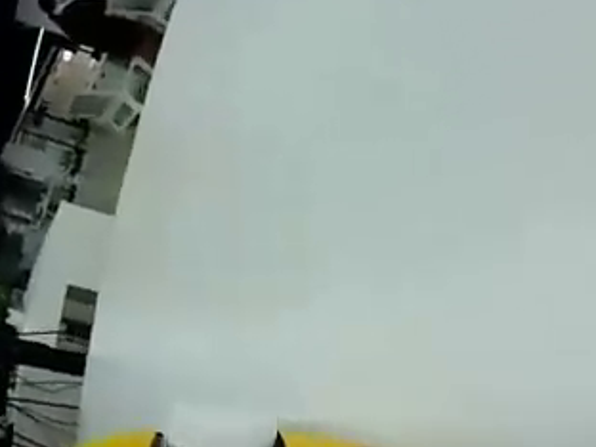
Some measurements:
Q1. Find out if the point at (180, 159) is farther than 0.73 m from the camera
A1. No

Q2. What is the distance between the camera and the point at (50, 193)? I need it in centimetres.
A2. 447.4 cm

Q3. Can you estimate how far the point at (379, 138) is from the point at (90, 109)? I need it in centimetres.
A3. 310.1 cm

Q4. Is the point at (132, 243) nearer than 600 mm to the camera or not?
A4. Yes

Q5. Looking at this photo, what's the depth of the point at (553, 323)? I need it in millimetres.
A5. 83 mm

